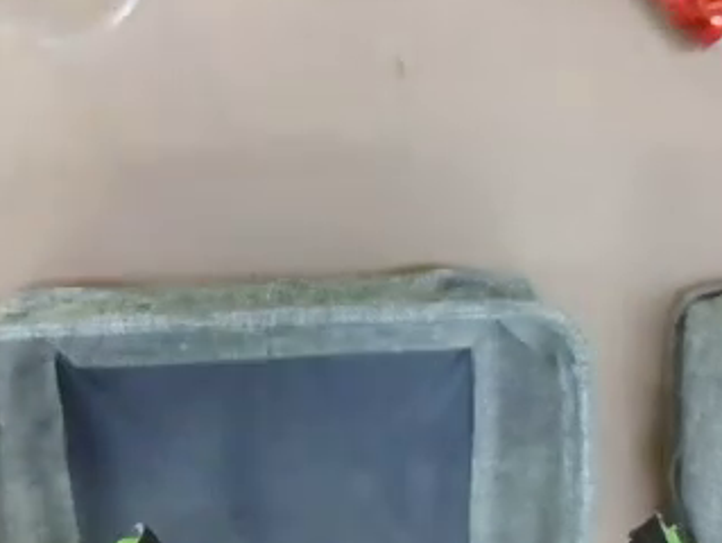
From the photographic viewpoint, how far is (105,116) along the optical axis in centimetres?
38.9

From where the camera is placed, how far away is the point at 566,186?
39.8 cm

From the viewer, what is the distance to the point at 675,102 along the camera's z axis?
396mm

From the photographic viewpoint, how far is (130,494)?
39.9 centimetres

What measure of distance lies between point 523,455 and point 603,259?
0.348ft

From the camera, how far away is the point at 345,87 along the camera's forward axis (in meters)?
0.391

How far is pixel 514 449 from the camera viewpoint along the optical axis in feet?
1.299

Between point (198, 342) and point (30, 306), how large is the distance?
0.277 ft

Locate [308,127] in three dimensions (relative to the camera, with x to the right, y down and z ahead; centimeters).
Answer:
(-2.5, -6.9, 39.2)

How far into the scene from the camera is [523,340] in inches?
14.62

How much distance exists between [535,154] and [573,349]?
0.375 feet

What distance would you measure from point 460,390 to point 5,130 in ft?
0.866

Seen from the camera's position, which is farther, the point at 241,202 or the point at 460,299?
the point at 241,202

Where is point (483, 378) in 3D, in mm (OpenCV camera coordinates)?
(60, 52, 395)

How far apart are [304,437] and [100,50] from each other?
0.218m

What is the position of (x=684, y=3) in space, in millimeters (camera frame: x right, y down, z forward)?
(154, -130, 360)

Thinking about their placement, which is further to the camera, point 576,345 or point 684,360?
point 684,360

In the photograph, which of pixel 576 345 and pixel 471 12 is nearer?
pixel 576 345

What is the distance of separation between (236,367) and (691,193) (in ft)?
0.809

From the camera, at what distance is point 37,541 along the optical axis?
1.293 feet

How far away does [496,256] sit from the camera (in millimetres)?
399
